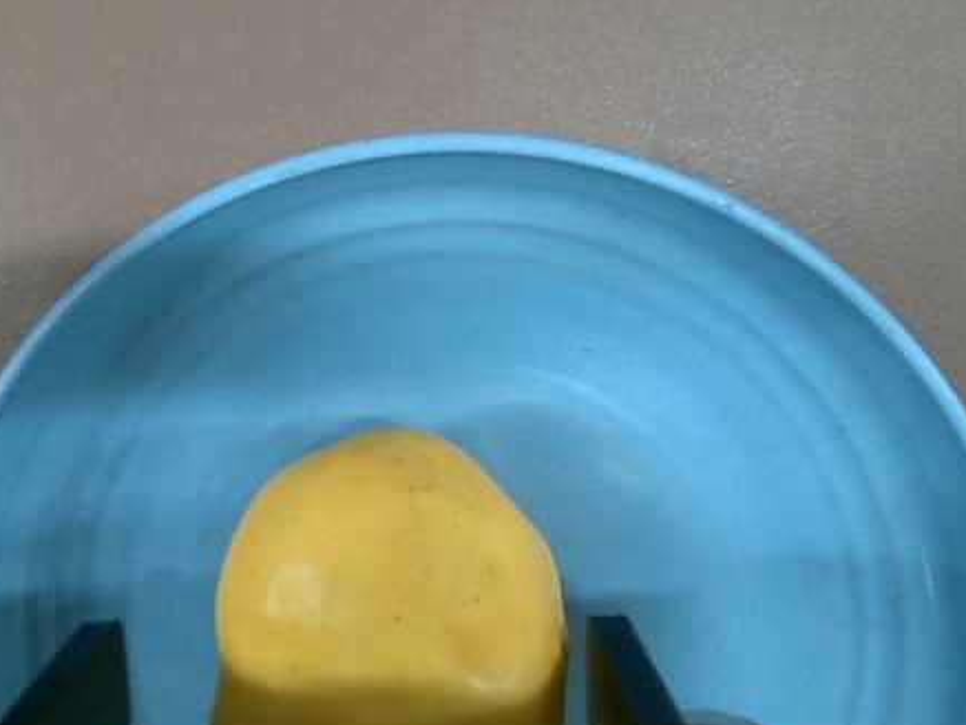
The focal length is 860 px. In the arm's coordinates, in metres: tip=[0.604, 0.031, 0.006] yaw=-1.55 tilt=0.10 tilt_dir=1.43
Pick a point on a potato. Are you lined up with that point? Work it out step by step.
Potato: pixel (390, 655)
Going straight down, the gripper lands at: (357, 648)
Error right in the picture ~ 0.011 m
Error up in the picture ~ 0.018 m
Picture right, in the arm's axes = (cos(yaw), sin(yaw)) = (cos(-1.55), sin(-1.55)) = (0.021, -1.000)
Picture up, in the arm's axes = (-sin(yaw), cos(yaw)) = (1.000, 0.021)
Move = error right * picture right + error up * picture up = 0.011 * (0.021, -1.000) + 0.018 * (1.000, 0.021) = (0.018, -0.011) m
Goal = tip + move = (0.604, 0.031) + (0.018, -0.011) = (0.622, 0.020) m
Length of the move = sqrt(0.018**2 + (-0.011)**2) = 0.021 m
Lined up (within 0.02 m)? 0.021 >= 0.02, so no
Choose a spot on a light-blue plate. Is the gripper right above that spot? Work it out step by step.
Light-blue plate: pixel (741, 398)
Going straight down, the gripper lands at: (357, 648)
Error right in the picture ~ 0.071 m
Error up in the picture ~ 0.049 m
Picture right, in the arm's axes = (cos(yaw), sin(yaw)) = (cos(-1.55), sin(-1.55)) = (0.021, -1.000)
Picture up, in the arm's axes = (-sin(yaw), cos(yaw)) = (1.000, 0.021)
Move = error right * picture right + error up * picture up = 0.071 * (0.021, -1.000) + 0.049 * (1.000, 0.021) = (0.050, -0.070) m
Goal = tip + move = (0.604, 0.031) + (0.050, -0.070) = (0.654, -0.039) m
Length of the move = sqrt(0.050**2 + (-0.070)**2) = 0.086 m
Lined up (within 0.02 m)? 0.086 >= 0.02, so no
